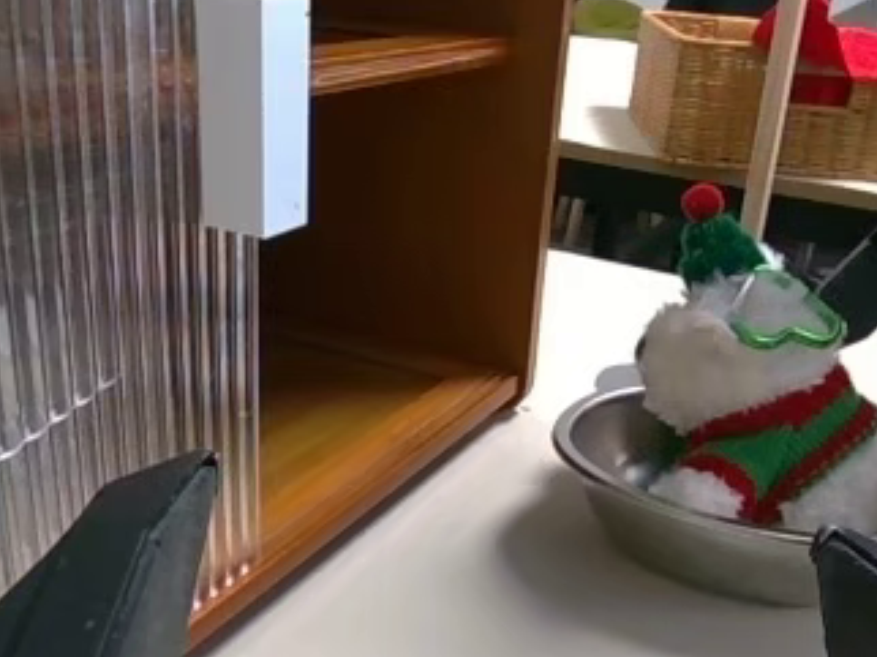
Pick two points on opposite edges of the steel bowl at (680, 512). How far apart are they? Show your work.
Real span ~ 10.8 cm
Endpoints: (564, 412), (788, 604)
Span in pixels = sqrt((788 - 564)**2 + (604 - 412)**2) = 295 px
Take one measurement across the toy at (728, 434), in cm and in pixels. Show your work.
Real span ~ 8.4 cm
Endpoints: (661, 498), (844, 326)
Span in pixels = sqrt((844 - 661)**2 + (498 - 326)**2) = 251 px
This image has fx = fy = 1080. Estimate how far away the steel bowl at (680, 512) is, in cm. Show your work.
Distance from the camera = focal length * real span / span in pixels = 1080 * 10.8 / 295 = 39.5 cm
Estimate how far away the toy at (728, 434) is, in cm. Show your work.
Distance from the camera = focal length * real span / span in pixels = 1080 * 8.4 / 251 = 36.1 cm
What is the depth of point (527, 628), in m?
0.363
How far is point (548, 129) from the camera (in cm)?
44.9
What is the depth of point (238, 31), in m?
0.255
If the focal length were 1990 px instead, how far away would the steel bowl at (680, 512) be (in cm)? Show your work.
Distance from the camera = focal length * real span / span in pixels = 1990 * 10.8 / 295 = 72.9 cm
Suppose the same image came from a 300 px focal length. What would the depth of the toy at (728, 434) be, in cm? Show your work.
Distance from the camera = focal length * real span / span in pixels = 300 * 8.4 / 251 = 10.0 cm
